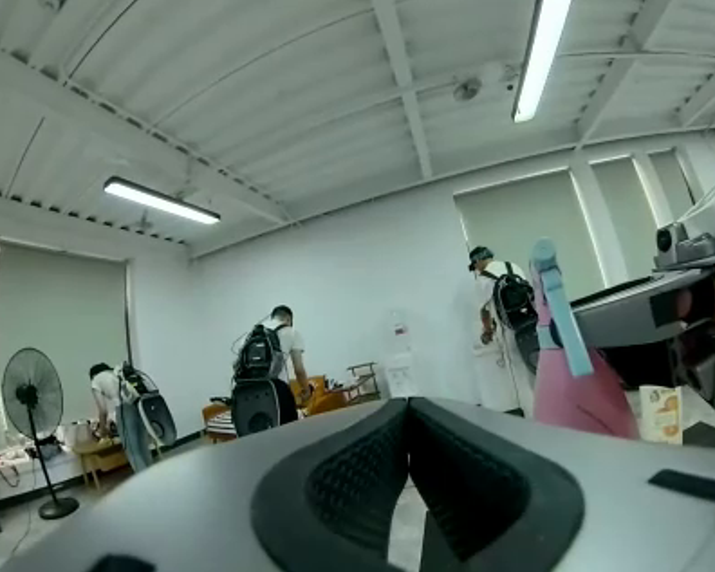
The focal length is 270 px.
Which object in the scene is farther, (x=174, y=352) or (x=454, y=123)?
(x=174, y=352)

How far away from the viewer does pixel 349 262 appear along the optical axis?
11.002 feet

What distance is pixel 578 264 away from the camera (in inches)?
101.37

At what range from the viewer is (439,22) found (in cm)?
117.5

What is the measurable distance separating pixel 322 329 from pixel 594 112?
3971 mm

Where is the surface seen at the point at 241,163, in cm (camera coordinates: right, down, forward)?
(-112.8, -114.1, 238.6)

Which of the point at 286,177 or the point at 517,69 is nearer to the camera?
the point at 517,69

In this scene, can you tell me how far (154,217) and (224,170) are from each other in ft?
4.537

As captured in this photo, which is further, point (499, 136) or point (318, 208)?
point (318, 208)

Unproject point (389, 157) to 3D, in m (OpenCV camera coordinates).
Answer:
(0.315, -1.383, 2.731)

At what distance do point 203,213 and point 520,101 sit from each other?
293.1 cm

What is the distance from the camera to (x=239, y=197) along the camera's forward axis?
2686 millimetres

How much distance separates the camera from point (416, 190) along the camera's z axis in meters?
3.165

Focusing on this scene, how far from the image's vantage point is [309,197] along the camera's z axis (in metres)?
3.345

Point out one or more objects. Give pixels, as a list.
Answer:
- bottle (585, 381)

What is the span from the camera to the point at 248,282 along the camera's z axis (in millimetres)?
3795

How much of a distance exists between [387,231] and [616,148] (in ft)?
10.785

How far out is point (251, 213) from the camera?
351.0 cm
